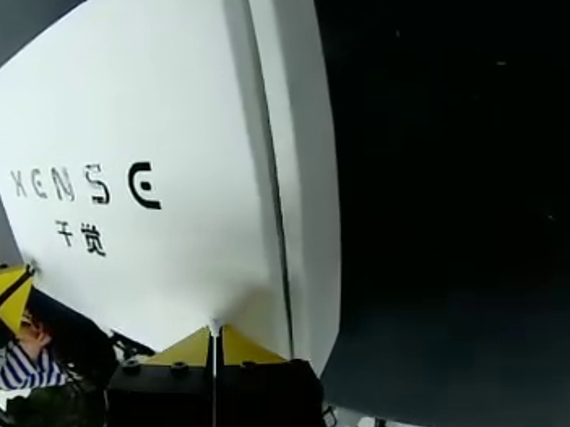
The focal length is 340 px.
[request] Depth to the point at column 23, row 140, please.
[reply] 0.11 metres.
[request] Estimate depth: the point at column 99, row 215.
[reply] 0.11 metres.
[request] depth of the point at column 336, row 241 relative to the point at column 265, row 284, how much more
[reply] 0.02 metres.
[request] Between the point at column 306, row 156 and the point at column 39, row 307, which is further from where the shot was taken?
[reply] The point at column 39, row 307.
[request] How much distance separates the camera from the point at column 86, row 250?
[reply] 0.12 metres.
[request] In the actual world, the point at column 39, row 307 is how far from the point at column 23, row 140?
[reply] 1.42 metres.
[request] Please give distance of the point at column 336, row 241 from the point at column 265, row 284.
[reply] 0.03 metres.
